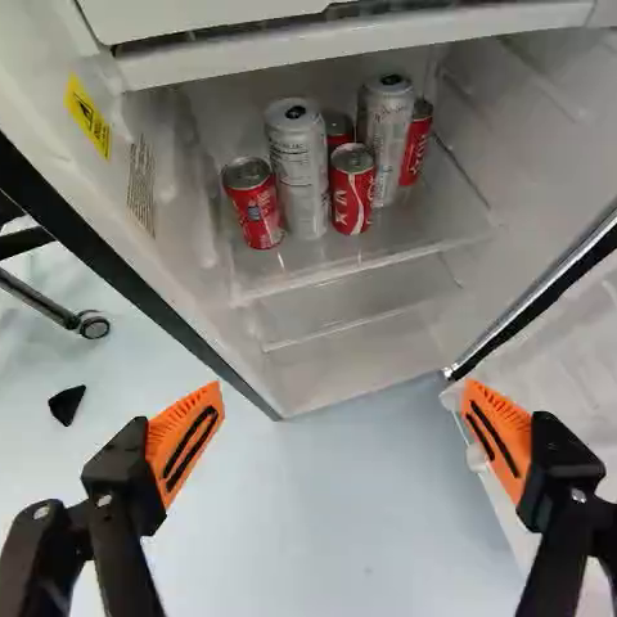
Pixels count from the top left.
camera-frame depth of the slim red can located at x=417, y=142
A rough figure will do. 0.42 metres
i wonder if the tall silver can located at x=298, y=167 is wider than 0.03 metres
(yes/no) yes
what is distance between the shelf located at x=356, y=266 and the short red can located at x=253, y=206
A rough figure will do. 0.15 metres
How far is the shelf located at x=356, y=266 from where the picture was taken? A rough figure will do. 0.41 metres
